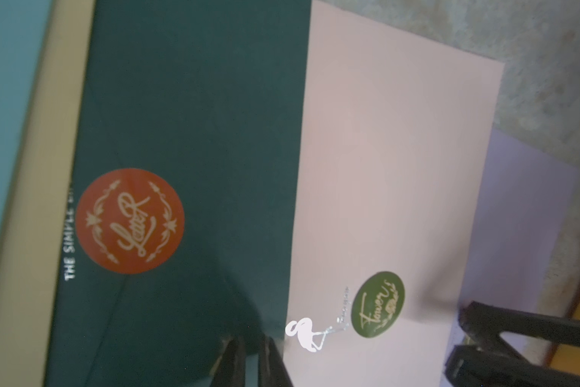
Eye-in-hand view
Operator: After the wrist spins the camera half a turn around its viewing axis, where would the dark green envelope be relative to the round green seal @ [377, 305]: right or left?
Robot: Right
Operator: Suppose the round green seal @ [377, 305] leans over sideways onto the dark green envelope. Which side of the round green seal @ [377, 305] should be propped, right or left, camera's view?
Robot: Left
Operator: In 'the dark green envelope is ___ the camera than the round green seal @ [377, 305]', which phrase, farther from or closer to, would make the sentence wrong?
Robot: Farther from
Operator: Is a small leftward camera yaw a good way to centre the round orange-red seal @ [130, 221]?
Robot: Yes
